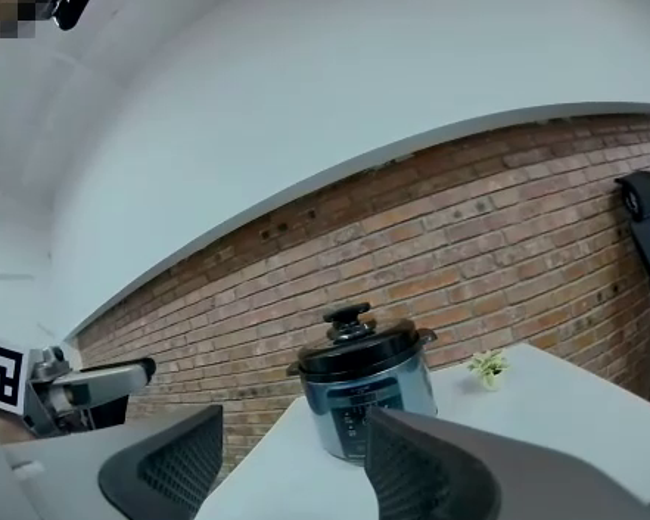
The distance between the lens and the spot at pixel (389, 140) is 0.621 meters.
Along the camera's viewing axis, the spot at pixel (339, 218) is 0.775 meters out.
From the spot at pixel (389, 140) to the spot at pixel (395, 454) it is 0.713 meters.
